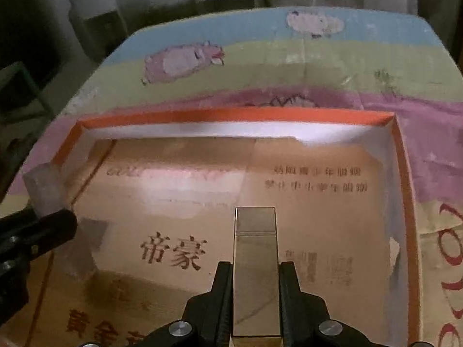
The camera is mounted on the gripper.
Before the grasp: does the gold rectangular box seen at (255, 263) fit within a 3 centimetres grip aperture? (Y/N) -> Y
What's the depth to the gold rectangular box seen at (255, 263)? A rough figure will do. -> I'd say 11 centimetres.
